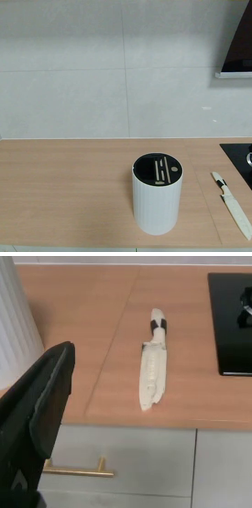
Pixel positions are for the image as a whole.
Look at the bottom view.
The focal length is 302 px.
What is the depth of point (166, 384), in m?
0.47
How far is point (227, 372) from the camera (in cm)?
48.4
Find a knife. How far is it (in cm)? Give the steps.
Position in the image: (153, 359)
Edge pixels: (141, 359), (166, 360)
Size in pixels = √((166 - 141)² + (360 - 359)²) = 25 px
True size ≈ 4.1 cm
Depth = focal length × true size / size in pixels = 302 × 4.1 / 25 = 49.5 cm
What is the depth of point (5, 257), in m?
0.41
